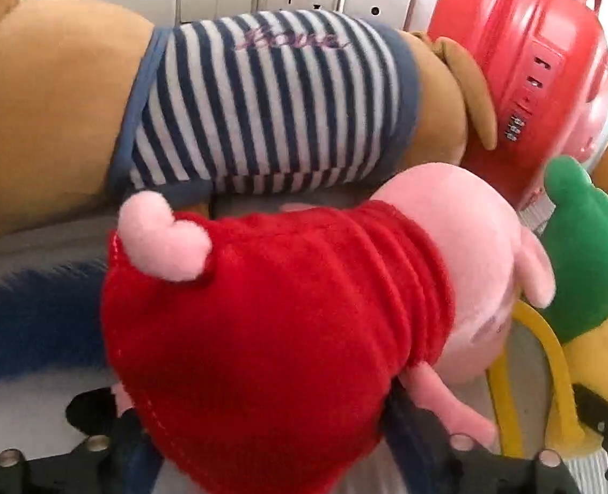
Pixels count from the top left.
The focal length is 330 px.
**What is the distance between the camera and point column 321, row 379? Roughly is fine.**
approximately 0.08 m

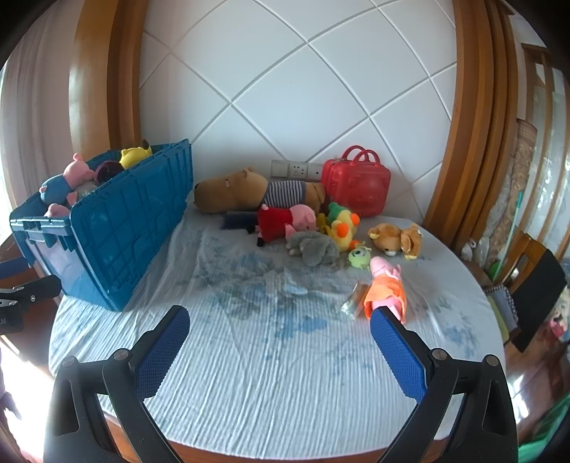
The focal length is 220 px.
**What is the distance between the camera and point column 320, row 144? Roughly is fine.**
approximately 0.88 m

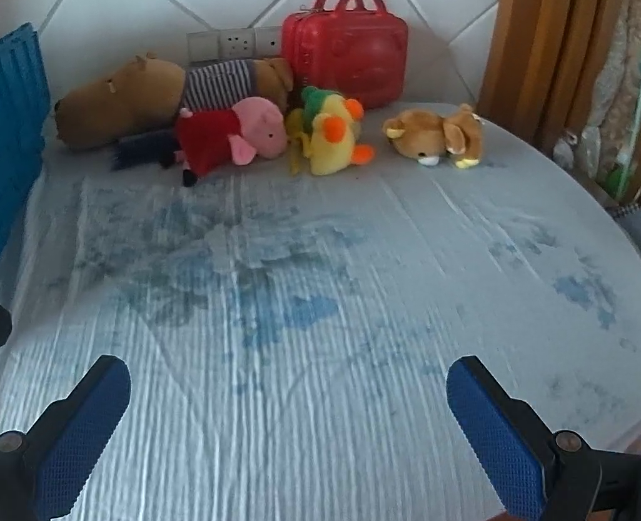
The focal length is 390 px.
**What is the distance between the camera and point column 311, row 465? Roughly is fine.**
approximately 0.33 m

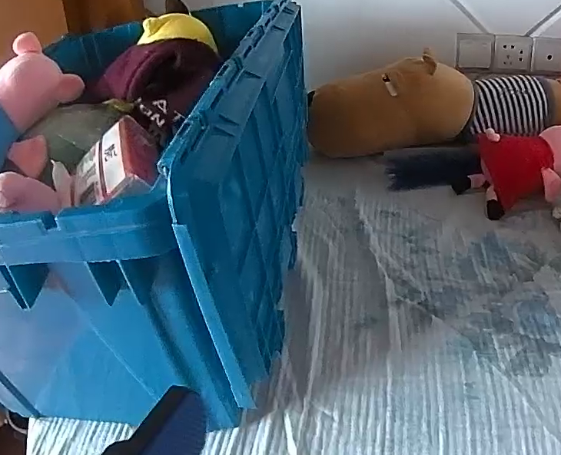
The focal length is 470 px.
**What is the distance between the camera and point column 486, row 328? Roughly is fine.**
approximately 0.49 m

